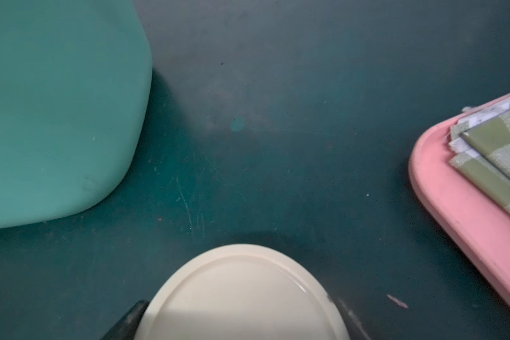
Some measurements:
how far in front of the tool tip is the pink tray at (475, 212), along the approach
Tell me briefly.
Estimated 3 centimetres.

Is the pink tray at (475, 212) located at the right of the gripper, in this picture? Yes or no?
yes

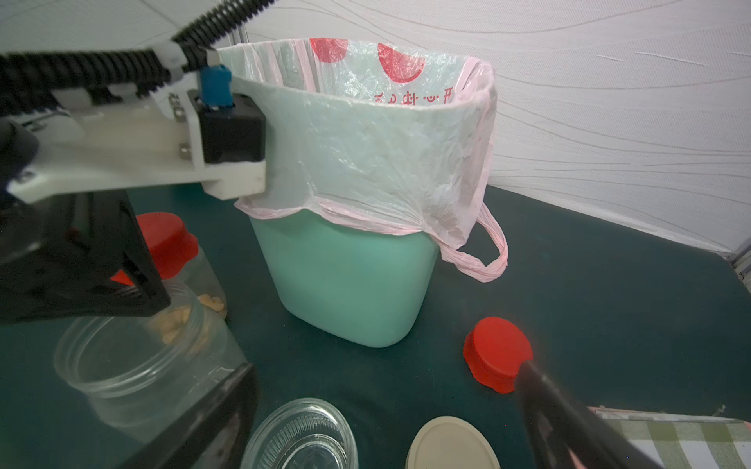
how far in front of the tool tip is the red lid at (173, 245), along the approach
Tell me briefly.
Estimated 15 centimetres.

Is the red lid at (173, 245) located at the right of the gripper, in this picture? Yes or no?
no

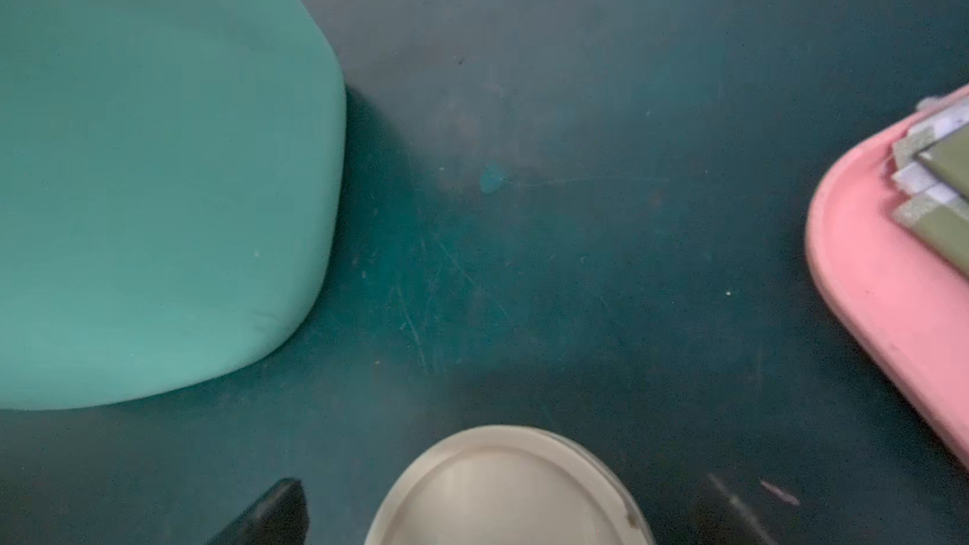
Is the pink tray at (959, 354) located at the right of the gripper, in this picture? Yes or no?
yes

